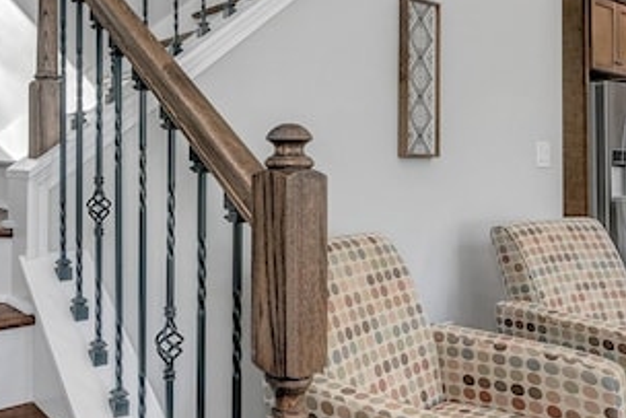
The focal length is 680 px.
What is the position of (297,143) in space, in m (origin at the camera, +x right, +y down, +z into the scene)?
(-0.03, -0.10, 1.01)

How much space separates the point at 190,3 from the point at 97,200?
2.06 meters

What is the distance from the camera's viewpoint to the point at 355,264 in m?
2.10

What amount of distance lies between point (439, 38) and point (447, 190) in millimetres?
613

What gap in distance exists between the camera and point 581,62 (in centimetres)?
513

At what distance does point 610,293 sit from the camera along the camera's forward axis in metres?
2.88

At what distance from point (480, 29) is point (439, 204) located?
81 cm

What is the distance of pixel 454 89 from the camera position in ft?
9.38

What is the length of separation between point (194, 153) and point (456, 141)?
1886mm

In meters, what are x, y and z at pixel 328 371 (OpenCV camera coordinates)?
(0.03, 0.42, 1.84)

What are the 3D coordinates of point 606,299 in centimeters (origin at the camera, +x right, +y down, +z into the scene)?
(113, 34, 286)

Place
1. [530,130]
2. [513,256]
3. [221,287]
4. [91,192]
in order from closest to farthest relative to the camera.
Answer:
1. [91,192]
2. [221,287]
3. [513,256]
4. [530,130]

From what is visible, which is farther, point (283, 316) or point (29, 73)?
point (29, 73)

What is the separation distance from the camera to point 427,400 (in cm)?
219

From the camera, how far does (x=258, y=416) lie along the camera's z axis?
7.34ft

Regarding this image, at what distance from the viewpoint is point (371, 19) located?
2460mm

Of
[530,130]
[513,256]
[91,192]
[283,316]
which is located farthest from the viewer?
[530,130]

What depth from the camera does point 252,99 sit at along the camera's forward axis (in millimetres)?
2082

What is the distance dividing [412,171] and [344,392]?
1.16 meters

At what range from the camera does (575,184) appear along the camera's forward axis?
5.15 m

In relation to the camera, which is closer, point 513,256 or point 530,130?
point 513,256

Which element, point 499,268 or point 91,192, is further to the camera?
point 499,268

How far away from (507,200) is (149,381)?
6.35 feet
